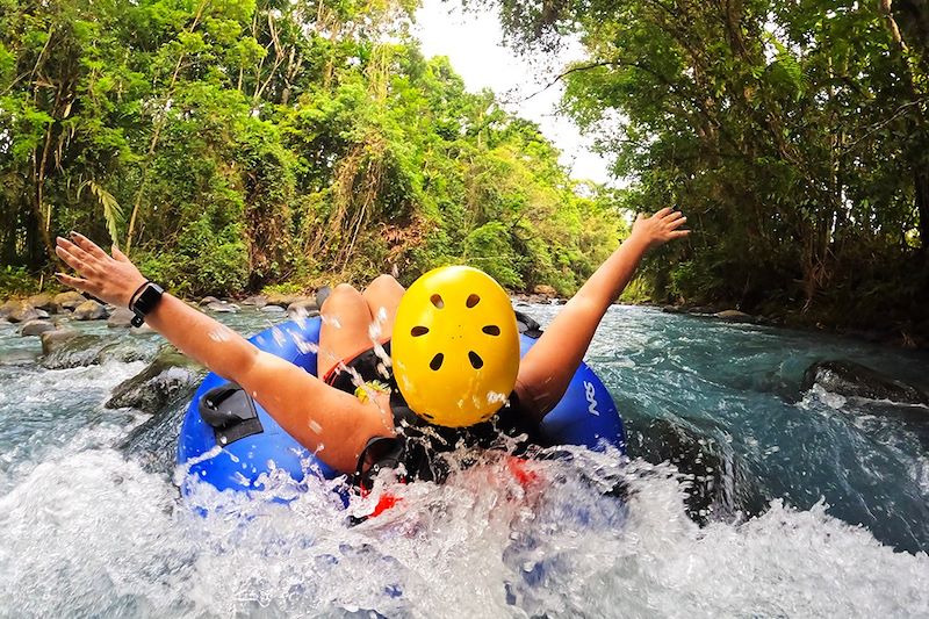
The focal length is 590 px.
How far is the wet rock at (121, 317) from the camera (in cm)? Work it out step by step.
Opposite edges: (108, 318), (132, 317)
Physical size ≈ 31.9 cm
Size in pixels = √((132 − 108)² + (318 − 317)²) = 24 px
Distance = focal length × physical size / size in pixels = 590 × 31.9 / 24 = 784.2 cm
